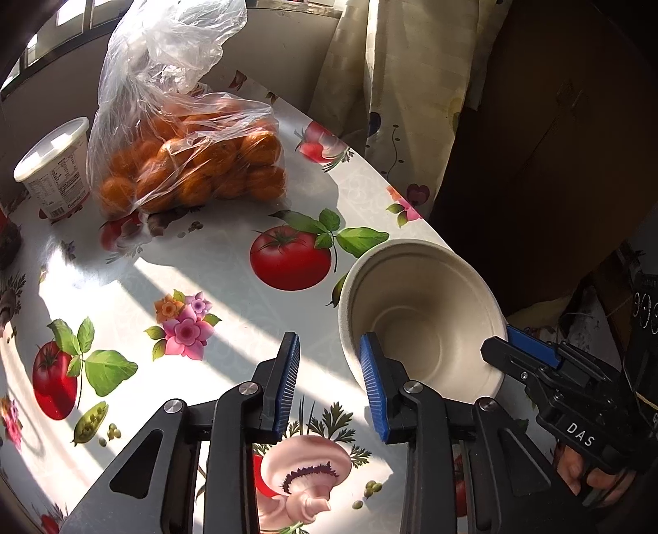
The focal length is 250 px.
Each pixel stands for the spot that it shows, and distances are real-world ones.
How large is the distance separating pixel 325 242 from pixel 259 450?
0.586 ft

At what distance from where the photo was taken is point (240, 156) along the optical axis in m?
0.200

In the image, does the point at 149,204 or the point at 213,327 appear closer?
the point at 213,327

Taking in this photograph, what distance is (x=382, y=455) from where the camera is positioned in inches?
5.54

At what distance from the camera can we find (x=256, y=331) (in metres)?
0.171

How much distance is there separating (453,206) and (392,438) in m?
0.899

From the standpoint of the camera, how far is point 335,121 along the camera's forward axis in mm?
505

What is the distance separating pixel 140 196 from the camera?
0.177 meters

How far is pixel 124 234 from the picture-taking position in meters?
0.183

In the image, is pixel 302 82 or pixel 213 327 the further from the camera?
pixel 302 82

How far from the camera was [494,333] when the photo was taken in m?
0.155

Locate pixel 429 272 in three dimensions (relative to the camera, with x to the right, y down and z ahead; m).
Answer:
(0.078, -0.003, 0.182)

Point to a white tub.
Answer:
(56,164)

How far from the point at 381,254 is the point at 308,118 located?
22.5 cm

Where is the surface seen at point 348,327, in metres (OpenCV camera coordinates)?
(0.011, 0.028, 0.132)

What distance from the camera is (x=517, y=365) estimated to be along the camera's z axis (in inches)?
4.83

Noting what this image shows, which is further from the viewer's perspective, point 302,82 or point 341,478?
point 302,82

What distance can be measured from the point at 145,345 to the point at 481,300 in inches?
9.92
